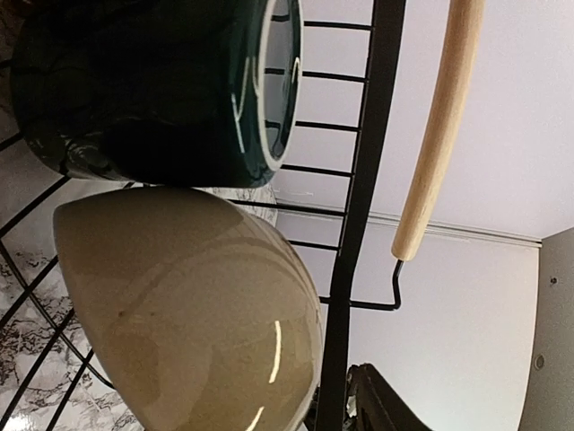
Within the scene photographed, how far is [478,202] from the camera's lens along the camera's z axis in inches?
26.53

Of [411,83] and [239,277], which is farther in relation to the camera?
[411,83]

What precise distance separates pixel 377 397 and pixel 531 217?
2.980 feet

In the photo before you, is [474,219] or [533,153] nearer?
[533,153]

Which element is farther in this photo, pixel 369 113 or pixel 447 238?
pixel 447 238

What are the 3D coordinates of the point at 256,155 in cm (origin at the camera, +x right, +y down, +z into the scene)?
(-0.9, -1.7, 7.6)

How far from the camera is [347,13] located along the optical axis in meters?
0.28

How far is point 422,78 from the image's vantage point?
1.134 feet

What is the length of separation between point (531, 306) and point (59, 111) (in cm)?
119.4

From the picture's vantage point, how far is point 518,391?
2.335ft

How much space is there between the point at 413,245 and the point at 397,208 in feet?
2.17

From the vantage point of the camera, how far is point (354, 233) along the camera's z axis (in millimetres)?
185

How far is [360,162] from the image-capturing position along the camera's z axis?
15.8cm

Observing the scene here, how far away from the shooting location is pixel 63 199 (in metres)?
0.12

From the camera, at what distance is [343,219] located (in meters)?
0.18

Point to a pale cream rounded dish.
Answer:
(189,306)

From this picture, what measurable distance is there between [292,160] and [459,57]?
512mm

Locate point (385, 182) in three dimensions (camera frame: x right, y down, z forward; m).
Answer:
(0.213, -0.089, 0.673)
